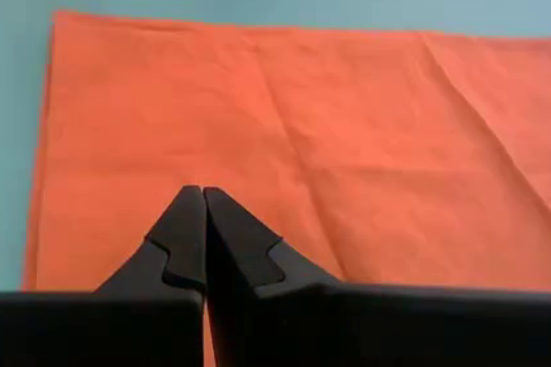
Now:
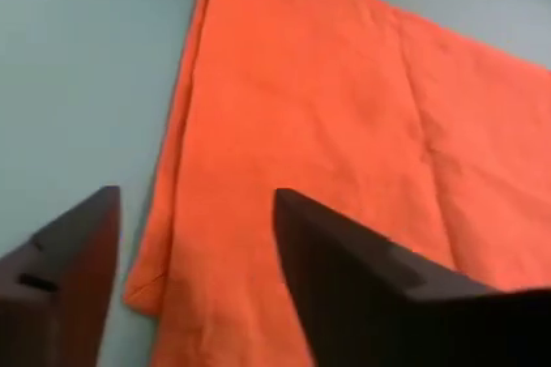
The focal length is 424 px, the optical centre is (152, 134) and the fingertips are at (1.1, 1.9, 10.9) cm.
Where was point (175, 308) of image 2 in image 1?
out of view
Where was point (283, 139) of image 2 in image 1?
[143, 212]
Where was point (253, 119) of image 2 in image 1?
[110, 204]
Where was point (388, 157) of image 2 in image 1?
[261, 191]
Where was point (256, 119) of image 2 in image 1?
[113, 202]
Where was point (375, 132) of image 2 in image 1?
[243, 170]
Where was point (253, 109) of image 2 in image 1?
[109, 193]
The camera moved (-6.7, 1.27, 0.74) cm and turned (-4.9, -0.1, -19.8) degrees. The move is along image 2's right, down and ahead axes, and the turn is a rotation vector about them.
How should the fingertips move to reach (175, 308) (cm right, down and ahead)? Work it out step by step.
In image 1: out of view, so can't triangulate
Depth by eye ≈ 13.0 cm
Right of the camera = (x − centre x) × depth / focal length = (175 − 152) × 13.0 / 424 = 0.7 cm
Down from the camera = (y − centre y) × depth / focal length = (308 − 134) × 13.0 / 424 = 5.3 cm
From the fingertips = (right, down, depth) − fingertips = (0.7, 5.3, 13.0) − (1.1, 1.9, 10.9) = (-0.4, 3.4, 2.1) cm
Would the fingertips close on that exact spot? no
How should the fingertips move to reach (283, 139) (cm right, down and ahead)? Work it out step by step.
In image 1: (143, 212)
Lens distortion: small
Without the rotation = (143, 212) rotated by (4.9, 0.1, 19.8) degrees = (124, 168)
Parallax in x = 124 − 283 = -159 px
Pixels from centre = 124 − 152 = -28 px
Depth = (focal length × move right − pixels from centre × move ahead) / parallax = (424 × (-6.7) − (-28) × 0.74) / (-159) = (-2840.8 − (-20.72)) / (-159) = -2820.08 / (-159) = 17.7 cm
Right of the camera = (x − centre x) × depth / focal length = (283 − 152) × 17.7 / 424 = 5.5 cm
Down from the camera = (y − centre y) × depth / focal length = (139 − 134) × 17.7 / 424 = 0.2 cm
From the fingertips = (right, down, depth) − fingertips = (5.5, 0.2, 17.7) − (1.1, 1.9, 10.9) = (4.4, -1.7, 6.8) cm
Would the fingertips close on that exact spot? no
